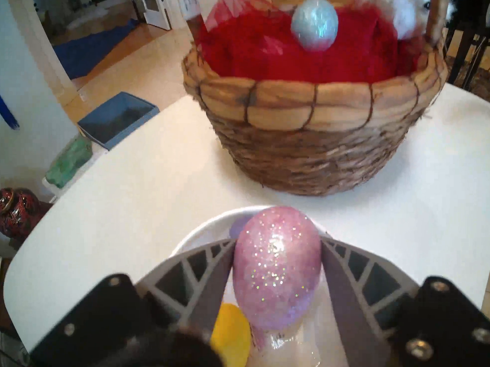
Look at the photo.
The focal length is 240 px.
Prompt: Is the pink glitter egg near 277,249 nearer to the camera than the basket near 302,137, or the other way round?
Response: It looks like the pink glitter egg is nearer.

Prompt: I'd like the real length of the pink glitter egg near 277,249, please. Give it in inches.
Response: I'd put the pink glitter egg near 277,249 at 2.4in.

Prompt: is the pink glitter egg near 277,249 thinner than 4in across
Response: yes

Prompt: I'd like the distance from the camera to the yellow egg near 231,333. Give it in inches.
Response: About 5.2in from the camera.

